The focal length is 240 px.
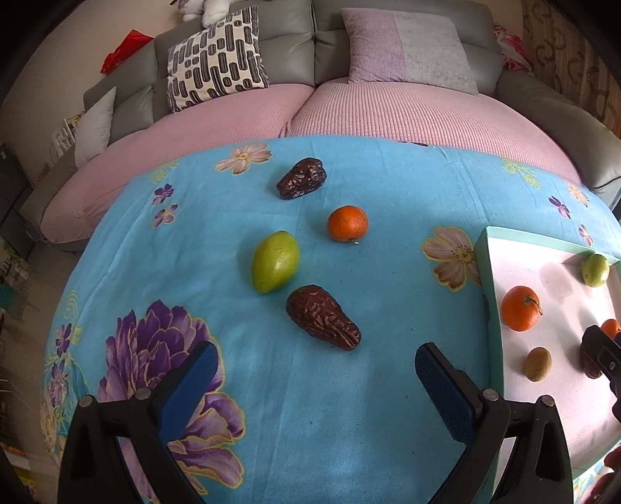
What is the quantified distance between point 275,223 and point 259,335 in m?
0.115

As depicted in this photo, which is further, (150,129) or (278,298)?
(150,129)

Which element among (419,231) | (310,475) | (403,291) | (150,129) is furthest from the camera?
(150,129)

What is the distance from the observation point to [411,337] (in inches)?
6.19

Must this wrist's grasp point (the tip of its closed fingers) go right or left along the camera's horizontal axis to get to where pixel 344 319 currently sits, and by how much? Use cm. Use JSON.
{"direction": "right", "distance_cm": 2.0}

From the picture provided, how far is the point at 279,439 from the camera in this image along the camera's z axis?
129mm

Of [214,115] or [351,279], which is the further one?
[214,115]

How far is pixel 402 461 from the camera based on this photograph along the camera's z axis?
11.1 cm

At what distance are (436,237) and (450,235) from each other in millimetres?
16

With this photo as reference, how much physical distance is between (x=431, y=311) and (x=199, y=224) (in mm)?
251

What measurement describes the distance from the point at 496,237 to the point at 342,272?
0.483ft

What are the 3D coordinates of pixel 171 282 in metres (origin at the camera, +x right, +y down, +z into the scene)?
(-0.144, 0.008, 0.209)

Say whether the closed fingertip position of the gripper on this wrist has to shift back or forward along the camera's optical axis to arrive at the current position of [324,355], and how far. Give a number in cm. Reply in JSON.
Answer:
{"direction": "forward", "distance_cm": 2.8}

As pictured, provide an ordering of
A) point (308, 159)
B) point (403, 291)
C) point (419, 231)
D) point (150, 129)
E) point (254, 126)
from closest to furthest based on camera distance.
point (403, 291), point (419, 231), point (308, 159), point (254, 126), point (150, 129)

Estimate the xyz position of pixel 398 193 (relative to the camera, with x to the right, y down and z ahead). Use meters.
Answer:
(0.090, -0.087, 0.237)

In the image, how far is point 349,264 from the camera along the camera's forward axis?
198 mm

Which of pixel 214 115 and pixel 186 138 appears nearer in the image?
pixel 186 138

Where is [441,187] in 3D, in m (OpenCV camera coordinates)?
(0.146, -0.100, 0.235)

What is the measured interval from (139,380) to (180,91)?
0.879m

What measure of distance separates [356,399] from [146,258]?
0.263 m

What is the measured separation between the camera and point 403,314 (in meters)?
0.168

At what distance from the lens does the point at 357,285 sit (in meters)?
0.187

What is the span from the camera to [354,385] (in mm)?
145

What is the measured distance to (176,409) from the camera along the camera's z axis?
0.208ft

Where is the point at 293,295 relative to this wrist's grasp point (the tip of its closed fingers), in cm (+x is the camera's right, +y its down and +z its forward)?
(-1.4, -2.0, 2.9)

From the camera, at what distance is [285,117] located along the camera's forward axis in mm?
477

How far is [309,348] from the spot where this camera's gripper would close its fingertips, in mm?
37
